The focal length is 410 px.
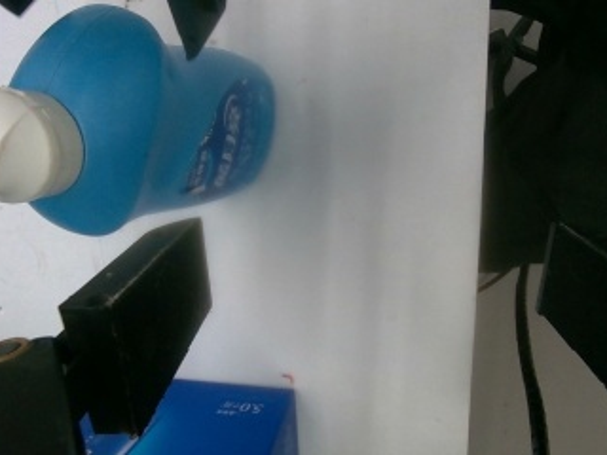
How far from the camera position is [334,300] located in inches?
12.55

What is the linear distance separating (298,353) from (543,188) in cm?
26.0

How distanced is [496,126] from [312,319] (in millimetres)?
258

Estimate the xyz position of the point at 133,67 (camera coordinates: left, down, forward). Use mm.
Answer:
(57, -54, 142)

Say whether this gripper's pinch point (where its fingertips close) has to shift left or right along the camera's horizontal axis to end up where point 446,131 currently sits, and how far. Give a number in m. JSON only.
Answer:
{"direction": "right", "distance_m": 0.080}

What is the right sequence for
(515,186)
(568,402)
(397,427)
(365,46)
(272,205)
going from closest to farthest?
1. (365,46)
2. (272,205)
3. (397,427)
4. (515,186)
5. (568,402)

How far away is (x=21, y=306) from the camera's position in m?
0.38

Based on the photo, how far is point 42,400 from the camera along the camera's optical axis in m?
0.06

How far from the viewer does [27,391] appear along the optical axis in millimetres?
59

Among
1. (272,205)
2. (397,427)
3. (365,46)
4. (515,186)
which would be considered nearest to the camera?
(365,46)

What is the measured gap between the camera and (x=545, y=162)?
1.174 feet

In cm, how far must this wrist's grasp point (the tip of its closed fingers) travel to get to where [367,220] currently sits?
18.9

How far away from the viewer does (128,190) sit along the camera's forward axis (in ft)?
0.49

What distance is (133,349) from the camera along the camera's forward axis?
7.3 cm

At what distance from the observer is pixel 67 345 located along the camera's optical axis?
0.07m

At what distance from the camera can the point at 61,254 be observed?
360 millimetres

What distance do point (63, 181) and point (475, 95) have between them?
0.788 feet

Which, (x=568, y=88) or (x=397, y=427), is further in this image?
(x=568, y=88)

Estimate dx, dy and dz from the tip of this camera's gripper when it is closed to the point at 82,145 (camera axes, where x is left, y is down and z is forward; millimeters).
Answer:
(87, -34, 22)

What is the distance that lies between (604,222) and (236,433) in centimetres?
35.1

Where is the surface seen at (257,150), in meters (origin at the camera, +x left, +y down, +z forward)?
(0.030, -0.050, 0.271)

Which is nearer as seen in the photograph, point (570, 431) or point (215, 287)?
point (215, 287)

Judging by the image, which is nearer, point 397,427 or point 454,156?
point 454,156

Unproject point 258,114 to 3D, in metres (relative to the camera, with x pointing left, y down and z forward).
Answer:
(0.028, -0.071, 0.262)

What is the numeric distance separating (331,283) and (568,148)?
246 mm

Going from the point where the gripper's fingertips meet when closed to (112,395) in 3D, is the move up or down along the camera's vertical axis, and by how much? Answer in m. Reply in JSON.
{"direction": "down", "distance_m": 0.021}

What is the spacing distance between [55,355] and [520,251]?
0.40 metres
